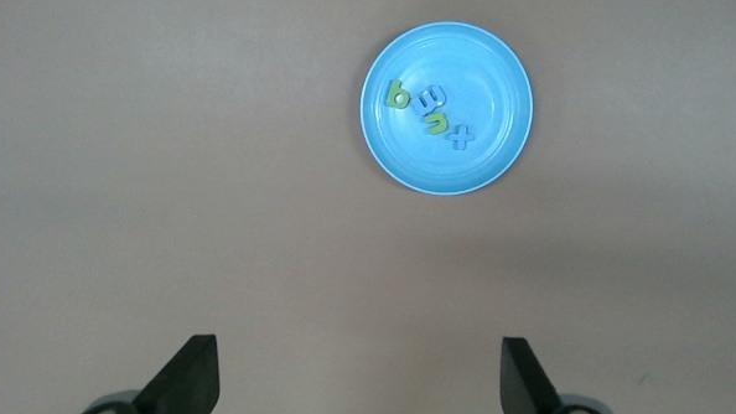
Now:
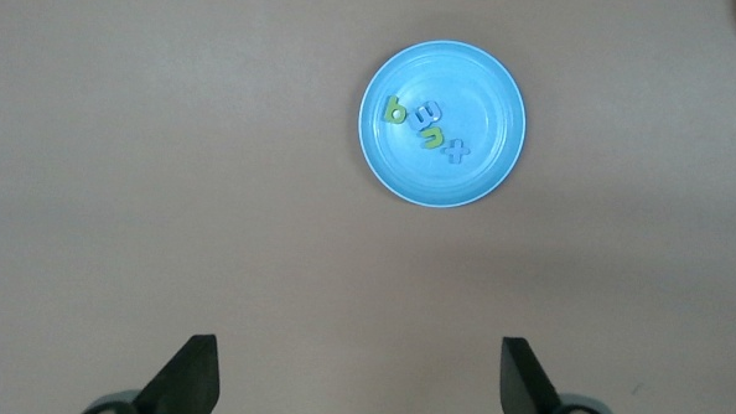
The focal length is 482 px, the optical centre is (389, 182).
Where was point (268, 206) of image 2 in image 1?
[267, 193]
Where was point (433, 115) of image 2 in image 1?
[437, 100]
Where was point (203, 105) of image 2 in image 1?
[200, 89]
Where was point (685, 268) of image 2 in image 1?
[695, 258]
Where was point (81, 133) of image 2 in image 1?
[75, 118]
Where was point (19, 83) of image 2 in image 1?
[10, 66]
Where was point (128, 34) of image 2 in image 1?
[121, 15]
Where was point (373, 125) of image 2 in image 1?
[375, 110]
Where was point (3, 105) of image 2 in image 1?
out of view
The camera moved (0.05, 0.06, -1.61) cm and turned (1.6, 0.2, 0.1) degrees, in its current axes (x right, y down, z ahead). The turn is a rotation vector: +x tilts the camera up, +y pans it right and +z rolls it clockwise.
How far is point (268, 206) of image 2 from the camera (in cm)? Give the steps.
Same point in image 1: (267, 193)
Lens distortion: small
With the camera's turn undone = (267, 193) rotated by (-1.6, -0.2, -0.1) degrees = (265, 207)
Disparity in x = 265 - 268 = -3 px, too small to triangulate
Estimated depth ≈ 61.7 cm
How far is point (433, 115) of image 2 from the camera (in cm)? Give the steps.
Same point in image 1: (437, 100)
Lens distortion: small
With the camera's turn undone = (437, 100) rotated by (-1.6, -0.2, -0.1) degrees = (435, 114)
Disparity in x = 435 - 433 = 2 px, too small to triangulate
Estimated depth ≈ 59.0 cm
